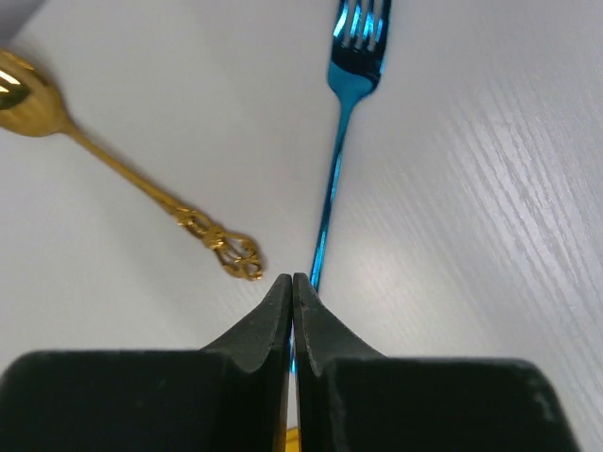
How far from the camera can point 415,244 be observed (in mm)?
184

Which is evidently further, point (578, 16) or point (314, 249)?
point (314, 249)

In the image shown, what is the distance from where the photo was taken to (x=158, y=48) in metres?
0.185

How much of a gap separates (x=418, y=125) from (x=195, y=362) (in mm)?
159

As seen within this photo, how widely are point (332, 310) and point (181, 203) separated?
4.10 inches

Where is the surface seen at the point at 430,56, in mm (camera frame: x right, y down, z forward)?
(55, -75, 158)

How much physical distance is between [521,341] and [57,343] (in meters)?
0.307

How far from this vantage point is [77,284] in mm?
249

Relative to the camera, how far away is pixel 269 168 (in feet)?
0.625

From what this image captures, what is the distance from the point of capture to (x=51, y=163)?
0.223 m

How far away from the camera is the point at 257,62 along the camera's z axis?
0.176 metres

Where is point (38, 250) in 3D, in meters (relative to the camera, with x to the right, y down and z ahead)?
(-0.179, 0.014, 0.248)

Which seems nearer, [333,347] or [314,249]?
[333,347]

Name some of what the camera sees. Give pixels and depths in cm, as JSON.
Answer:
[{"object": "blue fork", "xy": [330, 217], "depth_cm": 19.1}, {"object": "gold spoon", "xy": [141, 184], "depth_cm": 20.9}]

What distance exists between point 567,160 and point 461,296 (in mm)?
78

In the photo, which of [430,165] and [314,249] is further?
[314,249]

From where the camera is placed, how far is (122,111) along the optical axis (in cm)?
20.1

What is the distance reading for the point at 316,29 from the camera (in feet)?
0.543
